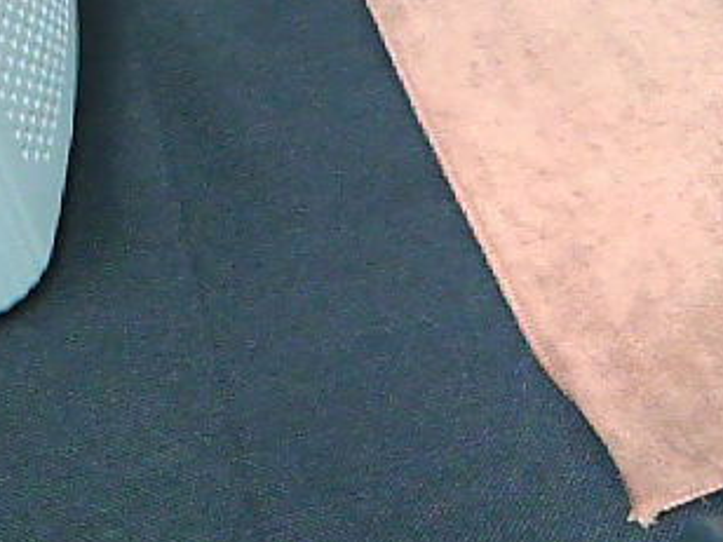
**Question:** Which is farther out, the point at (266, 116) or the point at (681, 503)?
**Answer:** The point at (266, 116) is the farther one.

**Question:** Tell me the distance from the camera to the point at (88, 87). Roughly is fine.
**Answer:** Roughly 0.57m.

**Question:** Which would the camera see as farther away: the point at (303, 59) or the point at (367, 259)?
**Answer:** The point at (303, 59) is farther.

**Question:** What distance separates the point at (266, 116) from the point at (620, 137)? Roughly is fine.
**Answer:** Around 0.16m, point to point.

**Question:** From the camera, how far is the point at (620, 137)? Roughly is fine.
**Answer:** Roughly 0.52m from the viewpoint.

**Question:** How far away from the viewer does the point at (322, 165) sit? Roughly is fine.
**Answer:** Depth: 0.52m.

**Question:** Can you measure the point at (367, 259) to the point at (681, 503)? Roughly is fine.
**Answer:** Around 0.16m.

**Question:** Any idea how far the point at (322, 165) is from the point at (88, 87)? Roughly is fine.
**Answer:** The distance is about 0.13m.

